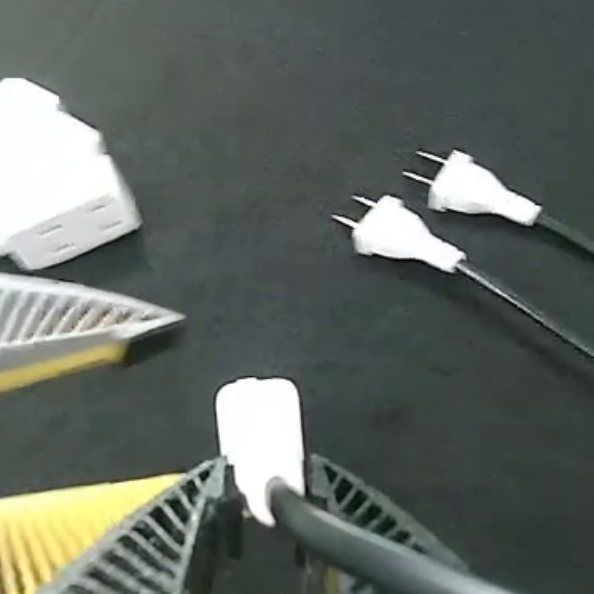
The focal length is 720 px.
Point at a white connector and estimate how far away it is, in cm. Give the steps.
Location: (260, 422)
Edges: (255, 378), (269, 525)
Span in pixels = √((269 - 255)² + (525 - 378)²) = 148 px
Real span ≈ 2.6 cm
Depth = focal length · real span / span in pixels = 720 · 2.6 / 148 = 12.6 cm
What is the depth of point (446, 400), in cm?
24.6
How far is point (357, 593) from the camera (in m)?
0.092
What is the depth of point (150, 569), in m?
0.094
